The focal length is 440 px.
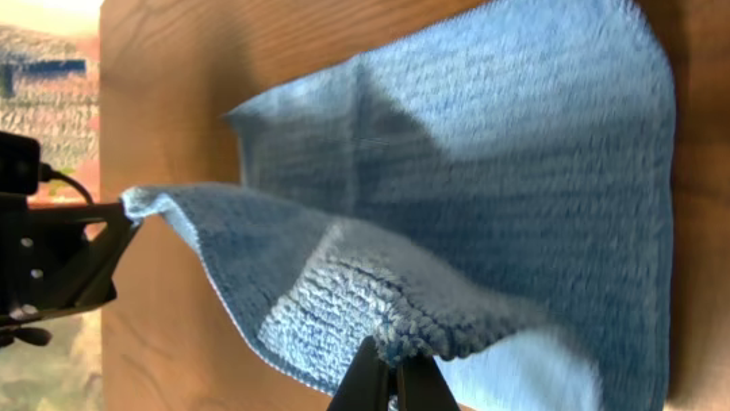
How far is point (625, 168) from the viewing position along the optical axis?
139 millimetres

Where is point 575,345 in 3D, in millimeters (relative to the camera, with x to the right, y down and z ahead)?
(70, 46, 141)

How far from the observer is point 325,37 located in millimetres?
275

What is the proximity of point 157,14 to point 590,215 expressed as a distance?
576mm

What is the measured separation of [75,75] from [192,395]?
2.881 feet

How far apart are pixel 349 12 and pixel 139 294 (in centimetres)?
53.9

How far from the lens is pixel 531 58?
16.4cm

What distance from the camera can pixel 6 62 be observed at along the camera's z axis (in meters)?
0.950

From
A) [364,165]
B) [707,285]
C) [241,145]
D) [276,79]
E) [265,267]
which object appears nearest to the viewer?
[707,285]

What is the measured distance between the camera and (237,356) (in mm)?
382

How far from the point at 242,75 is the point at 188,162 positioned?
145mm

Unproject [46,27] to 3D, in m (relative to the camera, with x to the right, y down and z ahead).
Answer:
(-0.692, -0.387, 0.980)

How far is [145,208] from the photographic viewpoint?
253 millimetres

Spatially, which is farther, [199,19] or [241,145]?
[199,19]

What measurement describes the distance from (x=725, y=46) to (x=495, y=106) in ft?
0.247

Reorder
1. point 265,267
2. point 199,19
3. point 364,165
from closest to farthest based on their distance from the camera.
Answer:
point 265,267 < point 364,165 < point 199,19

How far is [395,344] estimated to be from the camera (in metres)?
0.080

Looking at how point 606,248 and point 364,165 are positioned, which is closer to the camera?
point 606,248

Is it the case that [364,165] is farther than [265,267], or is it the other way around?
[364,165]

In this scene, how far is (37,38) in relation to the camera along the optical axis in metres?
0.973

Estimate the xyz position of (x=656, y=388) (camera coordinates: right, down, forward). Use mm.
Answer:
(90, 57, 130)

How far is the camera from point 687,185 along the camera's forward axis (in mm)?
129

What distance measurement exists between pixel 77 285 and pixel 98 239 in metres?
0.033
